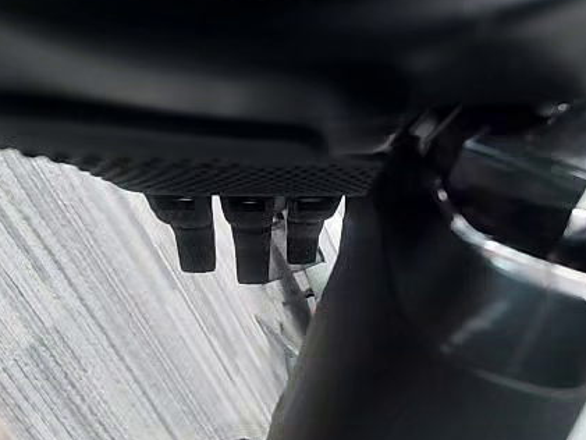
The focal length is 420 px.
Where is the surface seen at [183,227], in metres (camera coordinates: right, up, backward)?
(-0.036, -0.003, -0.140)

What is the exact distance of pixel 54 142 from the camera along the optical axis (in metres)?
0.062

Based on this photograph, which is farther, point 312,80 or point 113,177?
point 113,177

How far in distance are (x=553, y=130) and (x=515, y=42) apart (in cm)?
1.8

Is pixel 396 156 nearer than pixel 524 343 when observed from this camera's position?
No

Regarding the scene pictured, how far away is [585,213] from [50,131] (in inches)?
3.08

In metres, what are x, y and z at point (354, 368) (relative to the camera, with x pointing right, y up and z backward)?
(0.009, -0.021, -0.060)

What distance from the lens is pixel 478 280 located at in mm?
48

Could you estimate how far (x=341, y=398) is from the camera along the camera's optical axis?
6.1 cm

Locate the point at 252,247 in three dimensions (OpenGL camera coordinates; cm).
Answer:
(-1.6, -1.1, -16.4)

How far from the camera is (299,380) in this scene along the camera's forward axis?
72 millimetres

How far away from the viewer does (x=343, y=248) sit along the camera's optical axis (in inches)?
2.70

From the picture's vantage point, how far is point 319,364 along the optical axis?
6.7cm

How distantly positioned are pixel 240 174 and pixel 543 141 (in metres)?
0.054

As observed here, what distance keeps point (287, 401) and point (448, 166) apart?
4.9 centimetres

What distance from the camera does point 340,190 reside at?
0.284ft

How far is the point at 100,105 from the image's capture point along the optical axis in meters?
0.058

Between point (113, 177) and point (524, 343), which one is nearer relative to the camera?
point (524, 343)

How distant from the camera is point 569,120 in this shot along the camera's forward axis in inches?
2.41

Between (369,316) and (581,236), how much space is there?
0.111 feet

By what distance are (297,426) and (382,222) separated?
0.037 m
